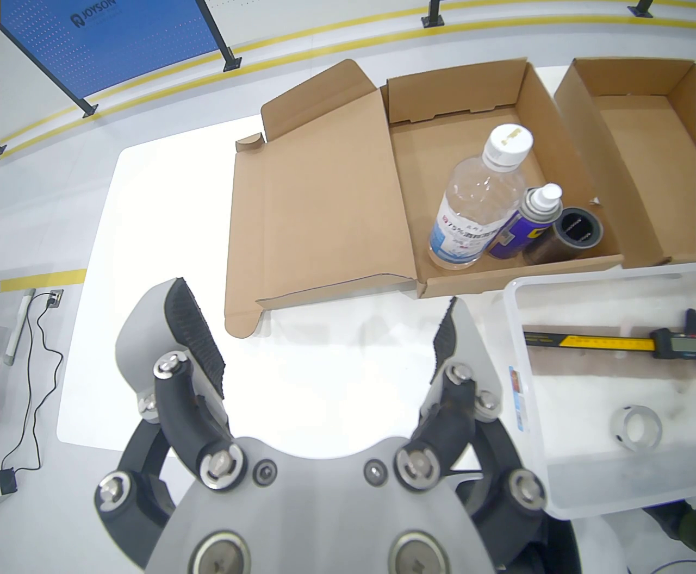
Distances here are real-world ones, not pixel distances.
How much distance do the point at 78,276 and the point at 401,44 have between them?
8.143ft

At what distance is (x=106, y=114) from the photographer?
2.011 meters

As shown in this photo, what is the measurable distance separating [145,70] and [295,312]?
2686 mm

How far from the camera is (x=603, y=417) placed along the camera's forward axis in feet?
0.874

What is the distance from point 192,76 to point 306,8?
3.329ft

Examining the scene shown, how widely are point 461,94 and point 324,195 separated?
0.874 feet

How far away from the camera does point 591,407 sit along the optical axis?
271mm

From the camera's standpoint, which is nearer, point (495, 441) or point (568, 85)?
point (495, 441)

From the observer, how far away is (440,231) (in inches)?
11.25

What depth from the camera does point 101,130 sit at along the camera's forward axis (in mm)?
1935

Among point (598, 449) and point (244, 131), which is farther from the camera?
point (244, 131)

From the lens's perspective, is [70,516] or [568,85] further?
[70,516]

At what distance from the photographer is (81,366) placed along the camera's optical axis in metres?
0.418

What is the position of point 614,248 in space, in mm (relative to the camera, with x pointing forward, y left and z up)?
(261, -310, 46)

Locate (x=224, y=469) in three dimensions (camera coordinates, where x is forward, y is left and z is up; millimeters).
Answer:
(58, 24, -41)

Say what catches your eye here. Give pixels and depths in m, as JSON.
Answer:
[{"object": "table", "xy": [162, 217], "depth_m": 0.470}]

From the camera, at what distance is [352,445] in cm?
31.1

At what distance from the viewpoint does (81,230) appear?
5.198ft
